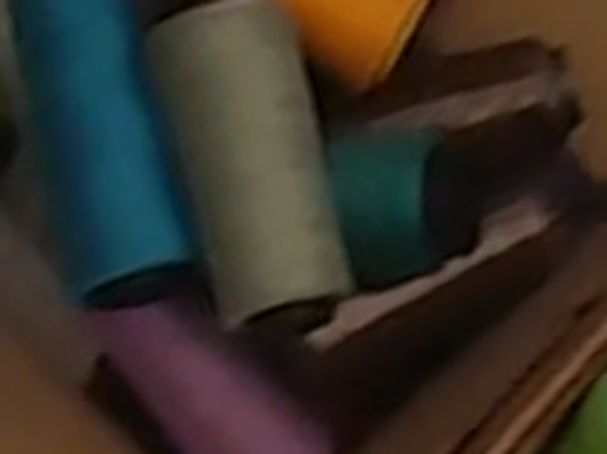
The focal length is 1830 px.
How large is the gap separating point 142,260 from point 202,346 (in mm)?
61

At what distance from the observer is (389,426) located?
0.662m

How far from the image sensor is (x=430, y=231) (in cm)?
61.0

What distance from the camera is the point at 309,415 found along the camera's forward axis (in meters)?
0.654

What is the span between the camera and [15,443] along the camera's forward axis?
0.662 meters

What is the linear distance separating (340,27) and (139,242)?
0.356 feet

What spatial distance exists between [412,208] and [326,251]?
40 millimetres

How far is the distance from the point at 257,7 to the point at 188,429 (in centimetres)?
15.6

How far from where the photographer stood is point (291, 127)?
0.586m

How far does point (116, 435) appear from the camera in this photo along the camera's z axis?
672mm

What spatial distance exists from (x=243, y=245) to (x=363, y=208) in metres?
0.049

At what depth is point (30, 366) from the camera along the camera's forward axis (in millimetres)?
681

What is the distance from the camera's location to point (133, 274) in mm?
598

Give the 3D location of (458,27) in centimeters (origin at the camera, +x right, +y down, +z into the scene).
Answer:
(6.1, -7.8, 71.4)

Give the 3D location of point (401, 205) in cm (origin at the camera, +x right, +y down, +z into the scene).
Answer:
(3.2, -0.7, 60.7)

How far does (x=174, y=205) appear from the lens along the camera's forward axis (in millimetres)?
595

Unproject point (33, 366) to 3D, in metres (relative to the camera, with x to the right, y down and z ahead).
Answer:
(-0.099, 0.051, 0.681)

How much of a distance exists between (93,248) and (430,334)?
13.6cm
